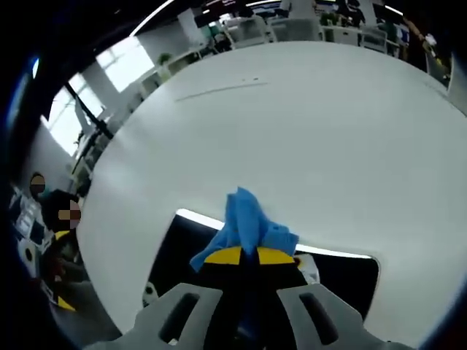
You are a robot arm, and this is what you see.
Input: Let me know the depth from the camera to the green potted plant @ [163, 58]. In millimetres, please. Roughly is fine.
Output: I'd say 2750mm.
